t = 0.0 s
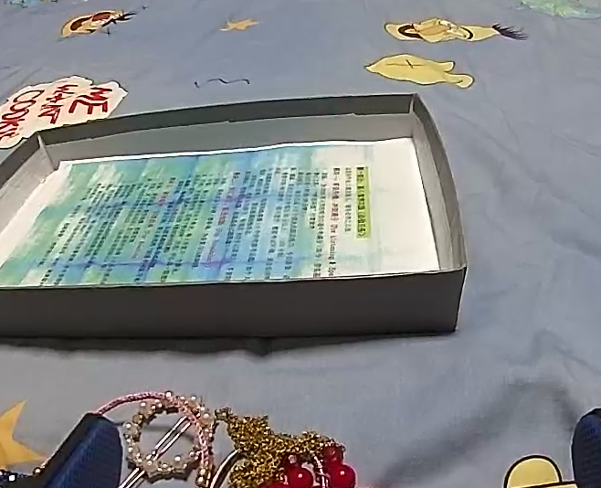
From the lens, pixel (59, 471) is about 8.3 centimetres away.
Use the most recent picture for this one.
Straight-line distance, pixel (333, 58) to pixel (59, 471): 51.0 centimetres.
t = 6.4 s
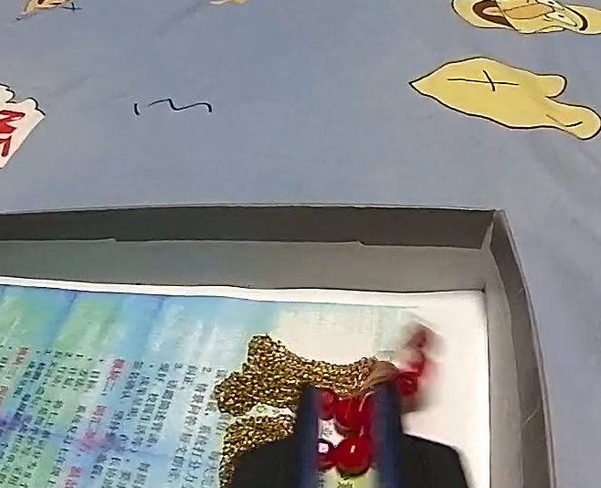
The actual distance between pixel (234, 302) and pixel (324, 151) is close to 9.3 centimetres.
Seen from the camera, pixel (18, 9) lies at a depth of 53.8 centimetres.
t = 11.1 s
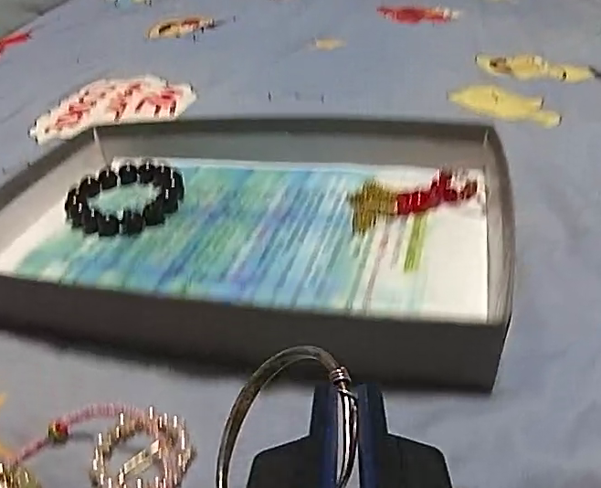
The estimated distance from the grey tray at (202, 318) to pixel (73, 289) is 6.1 centimetres.
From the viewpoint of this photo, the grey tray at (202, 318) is 20.9 centimetres away.
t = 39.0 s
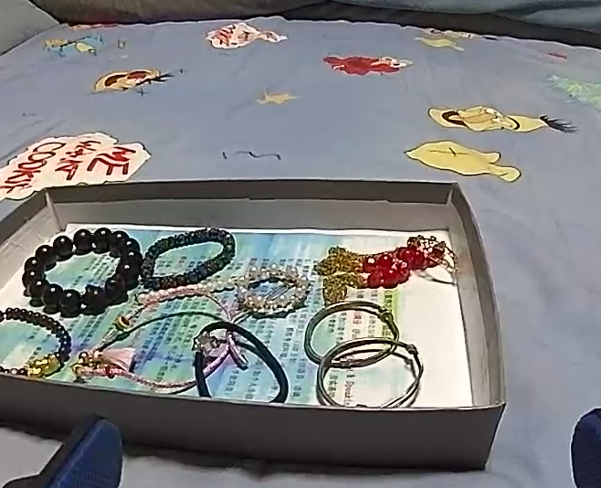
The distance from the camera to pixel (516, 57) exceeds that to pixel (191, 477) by 67.9 centimetres.
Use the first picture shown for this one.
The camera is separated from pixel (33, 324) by 25.6 centimetres.
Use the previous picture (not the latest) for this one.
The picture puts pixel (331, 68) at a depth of 55.7 centimetres.
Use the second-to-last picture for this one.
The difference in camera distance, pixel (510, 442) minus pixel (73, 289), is -5.7 centimetres.
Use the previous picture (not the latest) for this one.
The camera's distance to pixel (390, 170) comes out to 35.4 centimetres.
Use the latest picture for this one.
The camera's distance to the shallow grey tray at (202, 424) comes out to 19.7 centimetres.
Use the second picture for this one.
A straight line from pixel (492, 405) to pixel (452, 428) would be 1.3 centimetres long.
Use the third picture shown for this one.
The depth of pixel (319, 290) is 26.3 centimetres.
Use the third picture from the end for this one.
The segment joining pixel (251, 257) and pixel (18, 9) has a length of 53.8 centimetres.
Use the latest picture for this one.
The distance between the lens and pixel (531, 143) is 50.8 centimetres.
